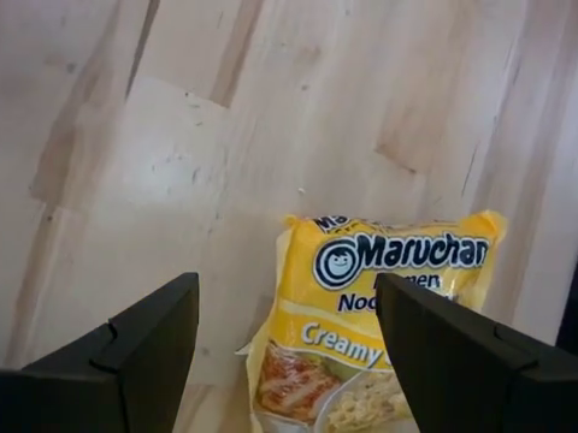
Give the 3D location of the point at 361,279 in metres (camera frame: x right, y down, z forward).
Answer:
(0.031, 0.027, 0.170)

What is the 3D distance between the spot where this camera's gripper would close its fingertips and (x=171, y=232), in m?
0.082

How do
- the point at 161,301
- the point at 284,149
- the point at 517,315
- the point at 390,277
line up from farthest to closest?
the point at 517,315
the point at 284,149
the point at 390,277
the point at 161,301

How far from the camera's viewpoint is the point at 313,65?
7.88 inches

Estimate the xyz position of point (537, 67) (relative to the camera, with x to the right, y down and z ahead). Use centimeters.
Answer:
(17.4, -10.5, 28.9)

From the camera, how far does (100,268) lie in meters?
0.157

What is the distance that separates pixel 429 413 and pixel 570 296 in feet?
1.050

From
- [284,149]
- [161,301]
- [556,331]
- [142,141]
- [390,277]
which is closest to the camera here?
[161,301]

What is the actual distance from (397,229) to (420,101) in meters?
0.097

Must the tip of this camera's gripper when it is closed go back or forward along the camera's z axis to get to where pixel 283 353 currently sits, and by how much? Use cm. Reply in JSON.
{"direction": "forward", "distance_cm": 5.4}

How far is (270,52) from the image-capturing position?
0.188m

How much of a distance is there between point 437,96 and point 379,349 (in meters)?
0.155

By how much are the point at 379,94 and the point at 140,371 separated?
0.657 ft

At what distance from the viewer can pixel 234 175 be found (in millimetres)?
184

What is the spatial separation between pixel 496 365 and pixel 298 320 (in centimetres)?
10.3

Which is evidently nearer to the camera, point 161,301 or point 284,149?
point 161,301

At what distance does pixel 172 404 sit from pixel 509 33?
0.998 feet

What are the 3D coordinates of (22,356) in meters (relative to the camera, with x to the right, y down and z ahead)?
(-0.106, 0.056, 0.145)

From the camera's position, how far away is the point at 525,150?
0.290 metres

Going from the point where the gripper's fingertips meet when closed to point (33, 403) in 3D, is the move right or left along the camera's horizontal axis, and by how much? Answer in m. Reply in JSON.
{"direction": "left", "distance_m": 0.026}

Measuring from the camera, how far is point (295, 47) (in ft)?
0.637

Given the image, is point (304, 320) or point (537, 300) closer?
point (304, 320)

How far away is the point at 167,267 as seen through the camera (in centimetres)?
17.2

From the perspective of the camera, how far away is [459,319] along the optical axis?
0.079m

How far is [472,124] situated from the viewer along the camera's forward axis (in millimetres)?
261

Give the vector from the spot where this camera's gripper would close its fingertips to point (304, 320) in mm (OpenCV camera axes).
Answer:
(5, 23, 53)

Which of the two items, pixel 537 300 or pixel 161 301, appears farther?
pixel 537 300
